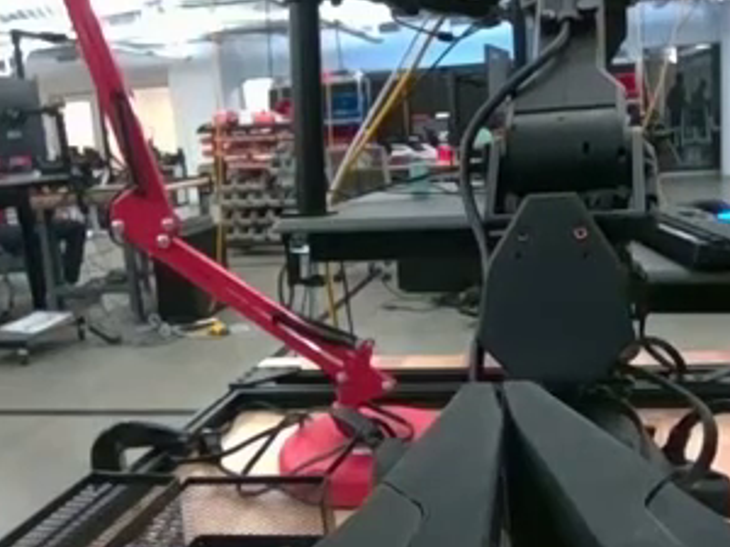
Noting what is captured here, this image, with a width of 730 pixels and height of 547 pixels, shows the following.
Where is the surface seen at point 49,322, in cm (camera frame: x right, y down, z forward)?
(-138.2, 21.6, 358.9)

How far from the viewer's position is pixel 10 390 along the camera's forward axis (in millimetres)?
3018

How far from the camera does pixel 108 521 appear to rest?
1.817 ft

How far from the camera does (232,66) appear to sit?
4.377m

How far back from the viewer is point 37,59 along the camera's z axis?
4.648m

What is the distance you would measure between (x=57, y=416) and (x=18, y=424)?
0.396 ft

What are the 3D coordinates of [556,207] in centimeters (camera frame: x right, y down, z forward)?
(7.5, -2.6, 30.4)

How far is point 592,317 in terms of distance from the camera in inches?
11.86

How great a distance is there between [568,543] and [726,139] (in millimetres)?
4562

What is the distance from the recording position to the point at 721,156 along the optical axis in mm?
4156

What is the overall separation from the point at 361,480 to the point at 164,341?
293.3 centimetres

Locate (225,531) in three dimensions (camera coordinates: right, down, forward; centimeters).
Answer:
(-9.5, 17.8, 55.0)

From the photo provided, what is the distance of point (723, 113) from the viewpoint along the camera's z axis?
4.101 m

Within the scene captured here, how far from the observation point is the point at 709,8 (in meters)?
4.032

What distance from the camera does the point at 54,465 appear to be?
2367 mm

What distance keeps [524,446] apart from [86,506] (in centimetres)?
55.0

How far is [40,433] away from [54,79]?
2720mm

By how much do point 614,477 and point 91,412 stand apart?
2.870m
